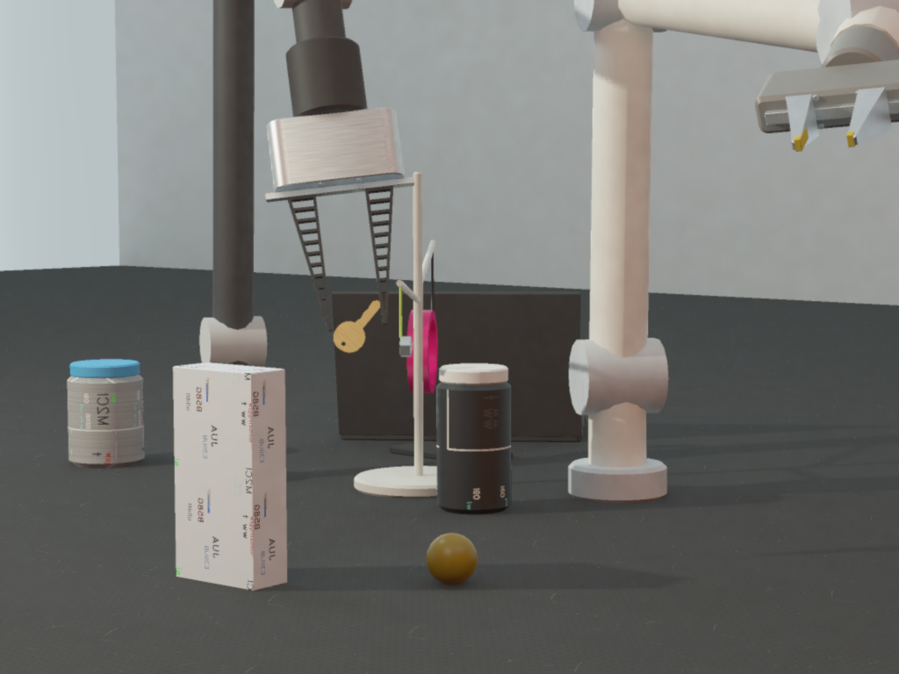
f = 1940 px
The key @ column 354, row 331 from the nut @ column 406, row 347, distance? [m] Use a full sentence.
The straight-line distance between the key @ column 354, row 331 and the nut @ column 406, row 347 is 0.25 m.

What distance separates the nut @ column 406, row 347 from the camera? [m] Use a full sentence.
The nut @ column 406, row 347 appears at a camera distance of 1.93 m.

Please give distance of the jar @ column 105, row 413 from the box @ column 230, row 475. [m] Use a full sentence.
The jar @ column 105, row 413 and the box @ column 230, row 475 sit about 0.68 m from each other.

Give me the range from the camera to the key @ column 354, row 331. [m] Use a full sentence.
From the lens, the key @ column 354, row 331 is about 1.69 m away.

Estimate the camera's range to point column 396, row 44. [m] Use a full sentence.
The image puts point column 396, row 44 at a depth of 6.13 m.

